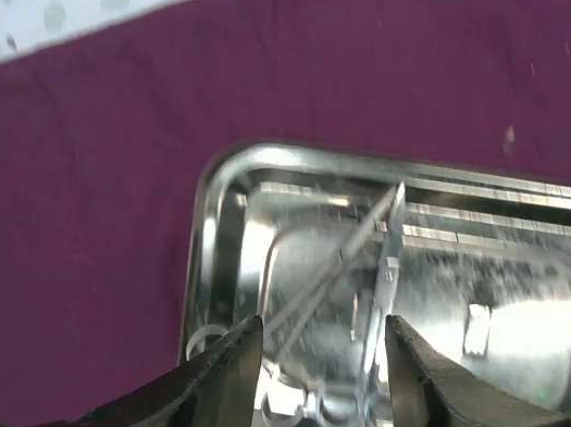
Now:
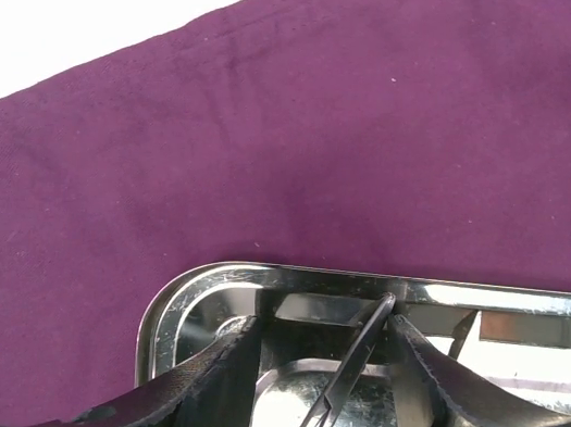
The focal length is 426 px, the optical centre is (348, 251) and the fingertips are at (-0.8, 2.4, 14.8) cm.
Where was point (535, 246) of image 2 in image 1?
[470, 139]
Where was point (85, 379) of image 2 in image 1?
[155, 220]
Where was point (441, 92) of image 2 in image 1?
[407, 30]
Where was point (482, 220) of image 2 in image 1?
[435, 121]
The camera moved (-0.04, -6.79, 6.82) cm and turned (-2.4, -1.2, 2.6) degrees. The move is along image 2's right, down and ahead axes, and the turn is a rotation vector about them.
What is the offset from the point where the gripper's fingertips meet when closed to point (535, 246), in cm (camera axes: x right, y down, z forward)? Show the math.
In image 1: (470, 139)
Lens distortion: small
With the camera's turn undone = (470, 139) rotated by (2.4, 1.2, -2.6) degrees = (476, 113)
Disparity in y = 113 - 246 = -133 px
Pixels from centre = 113 - 251 = -138 px
Depth = (focal length · move down - pixels from centre · move ahead) / disparity = (426 · (-6.79) - (-138) · 6.82) / (-133) = (-2892.54 - (-941.16)) / (-133) = -1951.38 / (-133) = 14.7 cm
Right of the camera = (x - centre x) · depth / focal length = (535 - 348) · 14.7 / 426 = 6.5 cm
Down from the camera = (y - centre y) · depth / focal length = (246 - 251) · 14.7 / 426 = -0.2 cm
Offset = (right, down, depth) - fingertips = (6.5, -0.2, 14.7) - (-0.8, 2.4, 14.8) = (7.3, -2.6, -0.1) cm
If I closed now, would that point be between the fingertips? no
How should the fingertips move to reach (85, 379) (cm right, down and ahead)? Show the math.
In image 1: (155, 220)
Lens distortion: small
With the camera's turn undone = (155, 220) rotated by (2.4, 1.2, -2.6) degrees = (163, 211)
Disparity in y = 211 - 379 = -168 px
Pixels from centre = 211 - 251 = -40 px
Depth = (focal length · move down - pixels from centre · move ahead) / disparity = (426 · (-6.79) - (-40) · 6.82) / (-168) = (-2892.54 - (-272.8)) / (-168) = -2619.74 / (-168) = 15.6 cm
Right of the camera ≈ -9.8 cm
Down from the camera ≈ 4.8 cm
Offset = (right, down, depth) - fingertips = (-9.8, 4.8, 15.6) - (-0.8, 2.4, 14.8) = (-9.0, 2.4, 0.8) cm
If I closed now, would that point be between the fingertips? no
